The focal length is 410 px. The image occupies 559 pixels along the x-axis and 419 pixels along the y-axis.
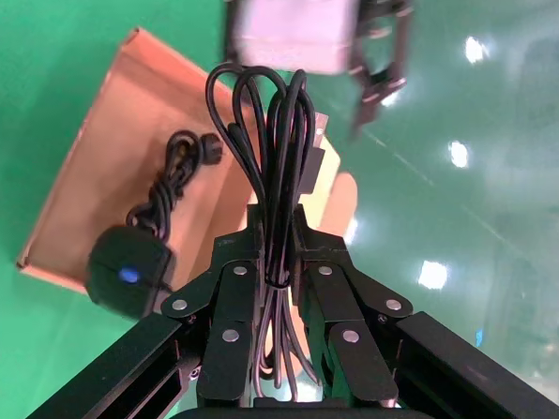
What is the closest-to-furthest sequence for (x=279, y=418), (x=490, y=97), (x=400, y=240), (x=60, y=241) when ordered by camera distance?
1. (x=279, y=418)
2. (x=60, y=241)
3. (x=400, y=240)
4. (x=490, y=97)

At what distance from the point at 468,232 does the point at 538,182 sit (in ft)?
1.195

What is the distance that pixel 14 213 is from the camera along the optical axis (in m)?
0.327

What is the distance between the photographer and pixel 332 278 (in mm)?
111

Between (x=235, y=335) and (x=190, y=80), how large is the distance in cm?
37.1

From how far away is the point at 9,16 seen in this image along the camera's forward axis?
12.79 inches

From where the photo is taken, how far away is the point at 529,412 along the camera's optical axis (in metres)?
0.073

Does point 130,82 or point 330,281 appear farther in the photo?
point 130,82

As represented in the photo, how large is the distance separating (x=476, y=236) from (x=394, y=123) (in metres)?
0.331

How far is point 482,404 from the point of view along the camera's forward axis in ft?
0.260

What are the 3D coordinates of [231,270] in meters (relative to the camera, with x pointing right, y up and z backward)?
(-0.014, -0.017, -0.114)

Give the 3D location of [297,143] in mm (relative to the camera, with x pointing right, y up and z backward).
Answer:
(6, 23, -143)

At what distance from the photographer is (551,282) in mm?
1084

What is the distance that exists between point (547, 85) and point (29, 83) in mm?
1170

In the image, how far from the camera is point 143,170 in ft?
1.305

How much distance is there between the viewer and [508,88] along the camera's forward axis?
93.2 cm

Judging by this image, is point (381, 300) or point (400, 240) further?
point (400, 240)
